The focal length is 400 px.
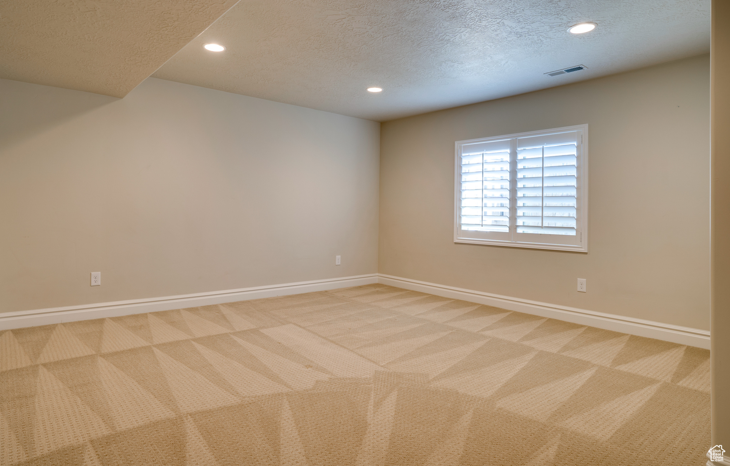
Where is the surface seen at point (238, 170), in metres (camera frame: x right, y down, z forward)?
(-1.41, -0.69, 4.49)

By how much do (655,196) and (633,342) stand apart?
1236 mm

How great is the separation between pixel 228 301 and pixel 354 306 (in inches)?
54.9

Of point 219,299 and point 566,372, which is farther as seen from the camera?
point 219,299

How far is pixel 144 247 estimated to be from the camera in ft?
12.9

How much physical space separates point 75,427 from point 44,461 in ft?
0.85

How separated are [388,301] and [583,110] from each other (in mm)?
2793

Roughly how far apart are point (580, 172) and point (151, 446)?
3870 millimetres

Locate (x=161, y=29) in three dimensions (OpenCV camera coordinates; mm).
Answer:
(-1126, -1129, 2227)

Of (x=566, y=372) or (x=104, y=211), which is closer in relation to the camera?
(x=566, y=372)

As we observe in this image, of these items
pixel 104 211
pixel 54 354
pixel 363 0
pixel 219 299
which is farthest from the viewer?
pixel 219 299

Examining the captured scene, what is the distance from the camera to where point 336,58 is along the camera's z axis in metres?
3.29

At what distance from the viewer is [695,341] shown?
3.21m

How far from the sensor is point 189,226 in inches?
165

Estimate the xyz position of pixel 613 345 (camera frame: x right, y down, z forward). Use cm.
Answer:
(199, 90, 322)

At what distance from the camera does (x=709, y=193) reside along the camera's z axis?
3193 millimetres

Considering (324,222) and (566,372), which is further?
(324,222)

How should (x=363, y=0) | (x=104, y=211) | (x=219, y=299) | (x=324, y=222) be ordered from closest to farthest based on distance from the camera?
1. (x=363, y=0)
2. (x=104, y=211)
3. (x=219, y=299)
4. (x=324, y=222)

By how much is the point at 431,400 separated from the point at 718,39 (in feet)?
6.63

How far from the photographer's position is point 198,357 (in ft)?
9.20

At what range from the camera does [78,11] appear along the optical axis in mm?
2020

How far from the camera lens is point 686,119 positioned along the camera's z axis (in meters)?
3.21

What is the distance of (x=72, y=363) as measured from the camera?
2.66 meters
